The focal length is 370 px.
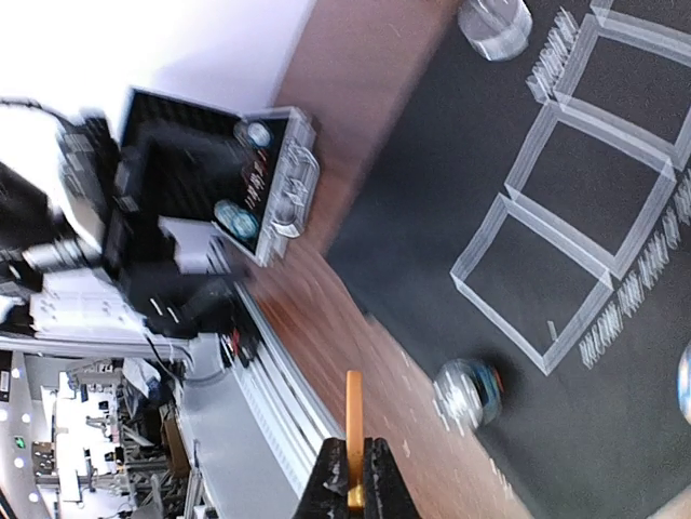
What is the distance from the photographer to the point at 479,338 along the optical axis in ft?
0.806

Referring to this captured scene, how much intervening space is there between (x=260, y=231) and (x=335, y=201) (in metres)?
0.128

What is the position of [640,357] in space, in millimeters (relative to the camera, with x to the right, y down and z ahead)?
(165, 57, 157)

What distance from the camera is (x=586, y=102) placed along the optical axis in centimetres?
19.3

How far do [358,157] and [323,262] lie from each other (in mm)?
122

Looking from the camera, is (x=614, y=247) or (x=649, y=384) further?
(x=614, y=247)

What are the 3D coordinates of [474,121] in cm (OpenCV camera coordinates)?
(9.8, -10.7, 26.5)

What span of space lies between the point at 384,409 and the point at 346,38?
17.47 inches

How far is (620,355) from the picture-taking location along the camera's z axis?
168mm

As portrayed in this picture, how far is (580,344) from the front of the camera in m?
0.189

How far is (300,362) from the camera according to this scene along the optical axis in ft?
1.401

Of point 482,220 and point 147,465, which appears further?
point 147,465

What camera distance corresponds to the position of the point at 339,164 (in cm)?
40.5

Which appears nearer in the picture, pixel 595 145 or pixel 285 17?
pixel 595 145

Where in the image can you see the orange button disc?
[353, 424]

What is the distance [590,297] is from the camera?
188mm

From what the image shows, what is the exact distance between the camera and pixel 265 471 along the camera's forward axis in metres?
0.471

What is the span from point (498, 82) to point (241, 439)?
1.991 ft
